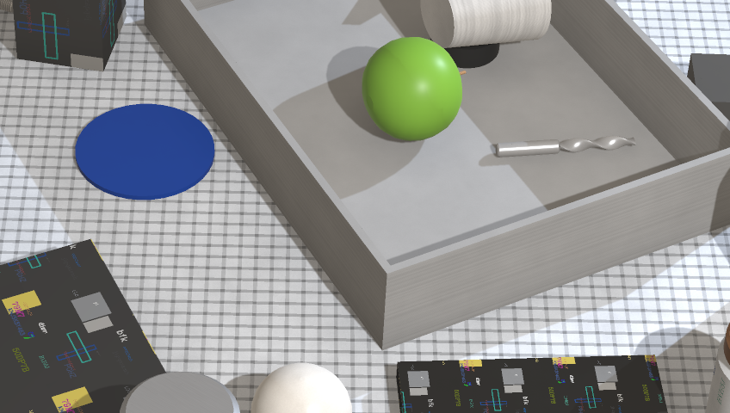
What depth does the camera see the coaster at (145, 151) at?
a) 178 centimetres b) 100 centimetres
a) 178 centimetres
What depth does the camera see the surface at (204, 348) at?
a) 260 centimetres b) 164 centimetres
b) 164 centimetres
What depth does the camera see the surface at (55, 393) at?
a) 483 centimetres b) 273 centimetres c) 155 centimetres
c) 155 centimetres
